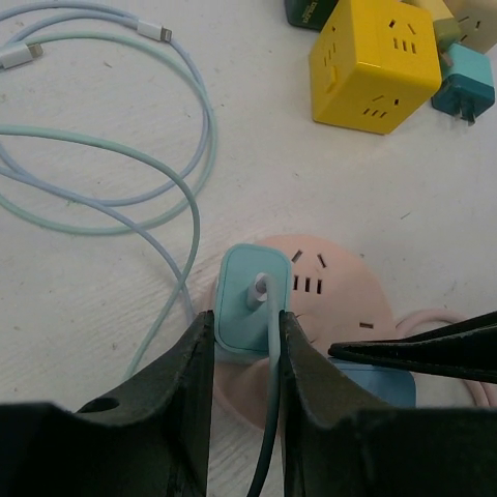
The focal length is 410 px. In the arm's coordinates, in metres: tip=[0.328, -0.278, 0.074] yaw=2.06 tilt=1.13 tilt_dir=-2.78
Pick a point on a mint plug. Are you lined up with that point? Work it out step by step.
Mint plug: pixel (250, 307)
Spot straight below the gripper: (249, 318)
Gap right in the picture ≈ 0.000 m
Gap up in the picture ≈ 0.004 m
Picture right, in the arm's axes = (cos(yaw), sin(yaw)) = (cos(2.06), sin(2.06)) = (-0.470, 0.883)
Picture up, in the arm's axes = (-sin(yaw), cos(yaw)) = (-0.883, -0.470)
Move = gap right × picture right + gap up × picture up = 0.000 × (-0.470, 0.883) + 0.004 × (-0.883, -0.470) = (-0.004, -0.002) m
New position = tip + move = (0.328, -0.278) + (-0.004, -0.002) = (0.324, -0.280) m
Length of the move = √((-0.004)² + (-0.002)²) = 0.004 m
Lined up (within 0.02 m)? 0.004 < 0.02, so yes
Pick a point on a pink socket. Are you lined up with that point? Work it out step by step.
Pink socket: pixel (332, 289)
Spot straight below the gripper: (249, 318)
Gap right in the picture ≈ 0.053 m
Gap up in the picture ≈ 0.021 m
Picture right, in the arm's axes = (cos(yaw), sin(yaw)) = (cos(2.06), sin(2.06)) = (-0.470, 0.883)
Picture up, in the arm's axes = (-sin(yaw), cos(yaw)) = (-0.883, -0.470)
Move = gap right × picture right + gap up × picture up = 0.053 × (-0.470, 0.883) + 0.021 × (-0.883, -0.470) = (-0.043, 0.037) m
New position = tip + move = (0.328, -0.278) + (-0.043, 0.037) = (0.285, -0.241) m
Length of the move = √((-0.043)² + 0.037²) = 0.057 m
Lined up (within 0.02 m)? 0.057 ≥ 0.02, so no
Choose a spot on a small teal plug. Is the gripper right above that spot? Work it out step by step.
Small teal plug: pixel (462, 88)
Spot straight below the gripper: (249, 318)
Gap right in the picture ≈ 0.169 m
Gap up in the picture ≈ 0.180 m
Picture right, in the arm's axes = (cos(yaw), sin(yaw)) = (cos(2.06), sin(2.06)) = (-0.470, 0.883)
Picture up, in the arm's axes = (-sin(yaw), cos(yaw)) = (-0.883, -0.470)
Move = gap right × picture right + gap up × picture up = 0.169 × (-0.470, 0.883) + 0.180 × (-0.883, -0.470) = (-0.238, 0.065) m
New position = tip + move = (0.328, -0.278) + (-0.238, 0.065) = (0.090, -0.213) m
Length of the move = √((-0.238)² + 0.065²) = 0.247 m
Lined up (within 0.02 m)? 0.247 ≥ 0.02, so no
